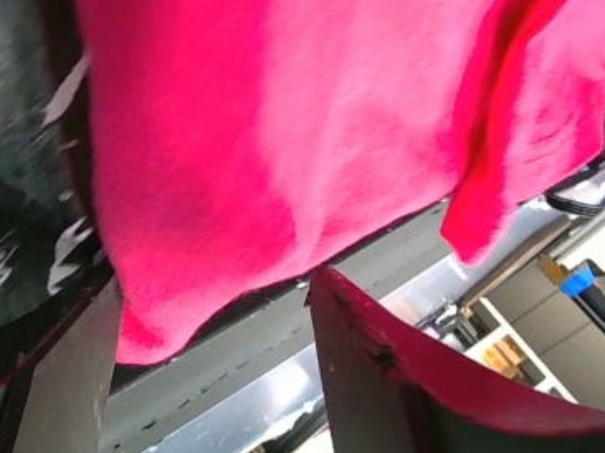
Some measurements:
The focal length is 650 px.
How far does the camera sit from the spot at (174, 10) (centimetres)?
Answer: 8.3 cm.
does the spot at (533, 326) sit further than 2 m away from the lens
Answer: yes
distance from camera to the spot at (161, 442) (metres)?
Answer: 0.346 m from the camera.
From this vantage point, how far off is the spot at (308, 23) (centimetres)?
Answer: It's roughly 10.1 cm from the lens.
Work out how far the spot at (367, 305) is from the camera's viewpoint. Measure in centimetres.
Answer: It's roughly 11.9 cm from the lens.
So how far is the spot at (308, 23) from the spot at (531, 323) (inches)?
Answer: Around 161.0 in, point to point.
